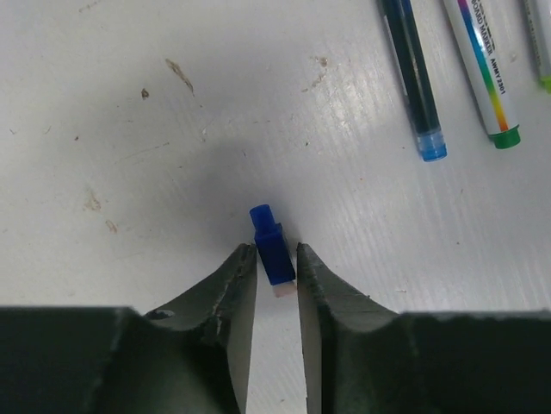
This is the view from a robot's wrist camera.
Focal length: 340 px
**Question:** Sweeping the pen near (405, 47) farther from the blue cap near (270, 243): fingers go on which side of the pen near (405, 47), left or right, in the camera view? Return JSON.
**Answer:** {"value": "left"}

**Question:** If you're looking at the blue cap near (270, 243) in the image and want to look at the pen near (405, 47) next, which way do you shift your gaze, left or right? Return JSON.
**Answer:** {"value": "right"}

